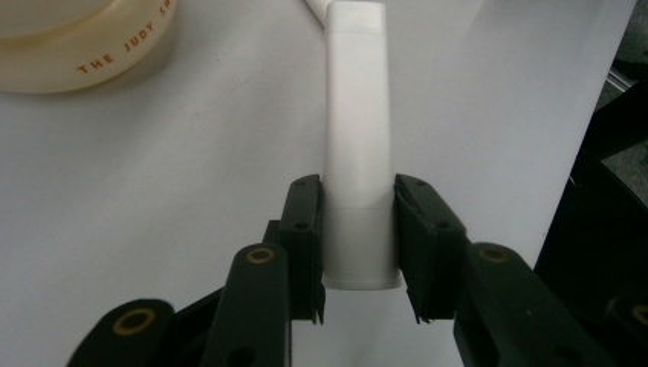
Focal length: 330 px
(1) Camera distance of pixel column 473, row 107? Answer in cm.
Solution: Around 17.5 cm.
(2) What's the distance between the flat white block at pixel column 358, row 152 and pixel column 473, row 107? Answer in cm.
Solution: Around 12.1 cm.
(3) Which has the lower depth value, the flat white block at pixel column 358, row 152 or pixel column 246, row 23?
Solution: The flat white block at pixel column 358, row 152.
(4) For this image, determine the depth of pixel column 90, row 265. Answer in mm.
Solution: Around 125 mm.
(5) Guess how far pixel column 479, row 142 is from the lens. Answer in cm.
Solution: Around 17.1 cm.
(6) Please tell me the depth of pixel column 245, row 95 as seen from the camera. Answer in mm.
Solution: Around 151 mm.
